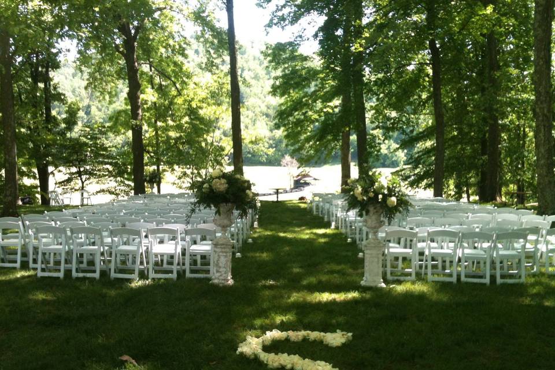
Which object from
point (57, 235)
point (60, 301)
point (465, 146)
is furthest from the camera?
point (465, 146)

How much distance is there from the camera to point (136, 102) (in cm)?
2403

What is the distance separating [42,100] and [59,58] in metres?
2.99

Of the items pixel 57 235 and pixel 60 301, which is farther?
pixel 57 235

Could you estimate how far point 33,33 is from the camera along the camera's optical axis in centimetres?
1494

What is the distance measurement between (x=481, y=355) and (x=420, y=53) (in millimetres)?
20238

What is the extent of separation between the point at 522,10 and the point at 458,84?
5.76 meters

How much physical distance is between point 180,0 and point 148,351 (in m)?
22.8

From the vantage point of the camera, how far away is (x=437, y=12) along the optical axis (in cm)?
2019

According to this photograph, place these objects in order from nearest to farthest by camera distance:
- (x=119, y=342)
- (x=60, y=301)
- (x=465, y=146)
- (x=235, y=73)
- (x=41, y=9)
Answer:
(x=119, y=342)
(x=60, y=301)
(x=41, y=9)
(x=235, y=73)
(x=465, y=146)

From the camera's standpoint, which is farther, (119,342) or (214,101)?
(214,101)

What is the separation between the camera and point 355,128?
80.4 ft

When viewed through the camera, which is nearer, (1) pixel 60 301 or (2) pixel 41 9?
(1) pixel 60 301

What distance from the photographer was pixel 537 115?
14156 millimetres

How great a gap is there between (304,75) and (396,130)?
6444 millimetres

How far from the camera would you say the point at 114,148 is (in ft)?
99.3

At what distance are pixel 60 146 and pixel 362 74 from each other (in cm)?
1525

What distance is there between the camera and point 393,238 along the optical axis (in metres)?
11.5

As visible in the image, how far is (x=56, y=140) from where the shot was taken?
2644 centimetres

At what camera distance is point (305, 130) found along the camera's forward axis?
3048 centimetres

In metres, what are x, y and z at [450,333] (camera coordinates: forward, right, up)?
(5.98, 1.92, -1.65)

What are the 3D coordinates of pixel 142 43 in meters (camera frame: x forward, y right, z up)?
(24.48, -6.13, 6.42)

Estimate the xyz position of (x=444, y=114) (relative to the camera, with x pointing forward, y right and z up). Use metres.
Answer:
(28.16, 8.75, 3.67)
